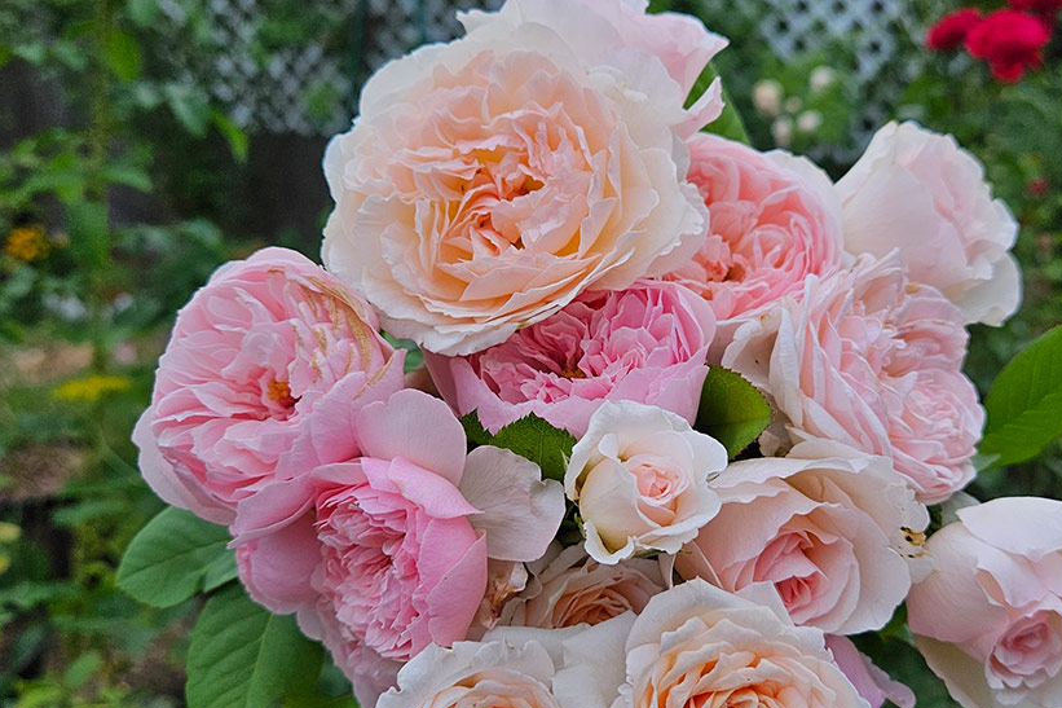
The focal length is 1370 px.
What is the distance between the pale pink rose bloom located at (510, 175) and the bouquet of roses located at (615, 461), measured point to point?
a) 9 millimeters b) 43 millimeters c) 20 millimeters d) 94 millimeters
d

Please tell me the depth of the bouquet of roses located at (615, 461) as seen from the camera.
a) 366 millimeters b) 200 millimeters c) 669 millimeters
a

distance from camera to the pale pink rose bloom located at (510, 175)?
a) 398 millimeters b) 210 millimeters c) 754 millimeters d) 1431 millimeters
a

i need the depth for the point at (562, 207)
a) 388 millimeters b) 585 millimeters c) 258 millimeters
a

